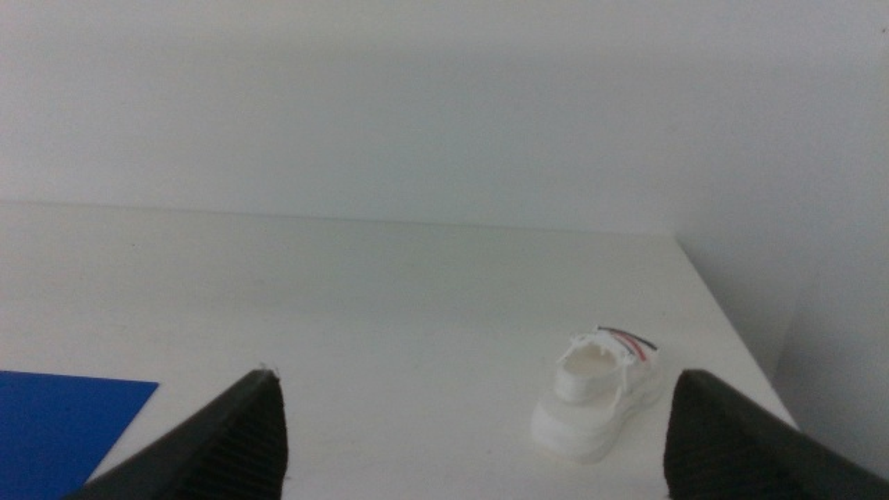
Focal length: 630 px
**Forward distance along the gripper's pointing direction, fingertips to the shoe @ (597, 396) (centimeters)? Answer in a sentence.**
The approach-axis offset between the TCP and the shoe @ (597, 396) is 21cm.

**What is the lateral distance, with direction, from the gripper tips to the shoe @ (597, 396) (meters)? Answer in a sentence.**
In the left-right direction, the shoe @ (597, 396) is displaced from the claw by 0.08m to the right.

